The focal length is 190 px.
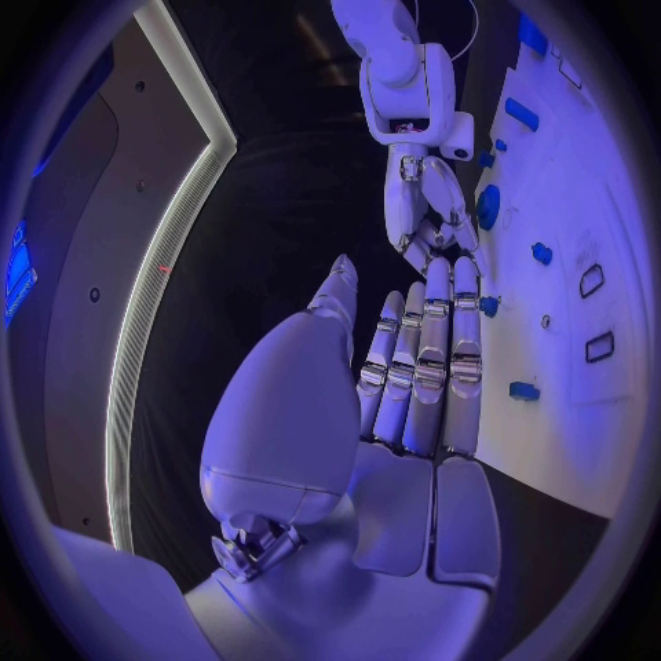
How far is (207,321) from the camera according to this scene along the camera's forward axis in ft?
2.31

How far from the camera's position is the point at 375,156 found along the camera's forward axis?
71.6 centimetres

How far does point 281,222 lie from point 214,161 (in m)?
0.72

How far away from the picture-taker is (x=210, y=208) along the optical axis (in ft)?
2.75

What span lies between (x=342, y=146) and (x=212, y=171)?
79.9 centimetres

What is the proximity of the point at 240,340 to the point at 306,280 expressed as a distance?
0.31 meters

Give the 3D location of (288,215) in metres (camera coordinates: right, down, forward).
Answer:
(-0.196, -0.395, 0.730)

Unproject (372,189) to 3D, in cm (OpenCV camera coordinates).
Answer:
(15.8, -47.3, 68.9)

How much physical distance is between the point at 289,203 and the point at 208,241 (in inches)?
17.91

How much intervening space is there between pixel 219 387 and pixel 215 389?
0.02 meters

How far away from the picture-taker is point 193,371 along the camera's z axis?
67.6cm

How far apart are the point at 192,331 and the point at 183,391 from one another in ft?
0.74

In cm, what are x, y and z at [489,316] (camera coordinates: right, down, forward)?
(19.9, -1.5, 19.1)

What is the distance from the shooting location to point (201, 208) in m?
0.85

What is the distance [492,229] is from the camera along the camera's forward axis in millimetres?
218

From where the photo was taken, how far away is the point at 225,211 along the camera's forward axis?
0.81 m

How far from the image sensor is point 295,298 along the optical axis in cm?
65.7

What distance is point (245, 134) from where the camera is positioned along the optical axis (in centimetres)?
89.5
